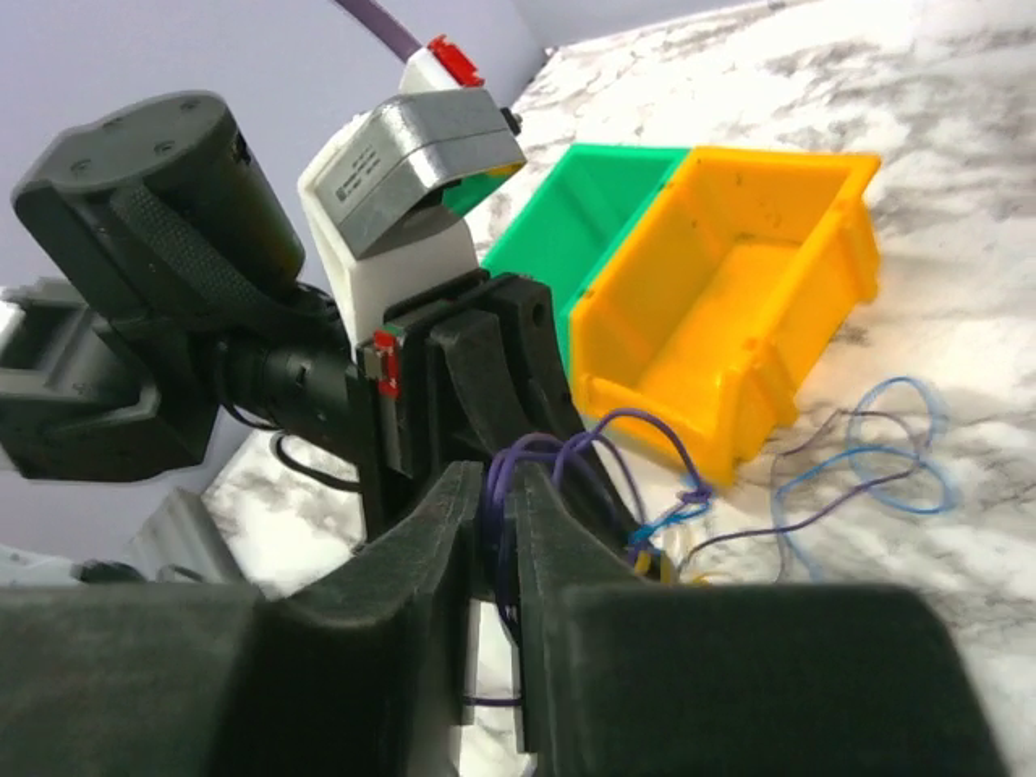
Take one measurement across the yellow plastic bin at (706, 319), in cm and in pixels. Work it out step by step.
Actual span ≈ 13.0 cm
Edge pixels: (638, 225), (824, 345)
Span in the image = √((824 − 638)² + (345 − 225)²) = 221 px
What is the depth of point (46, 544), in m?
0.682
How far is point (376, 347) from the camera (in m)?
0.179
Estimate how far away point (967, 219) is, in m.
0.361
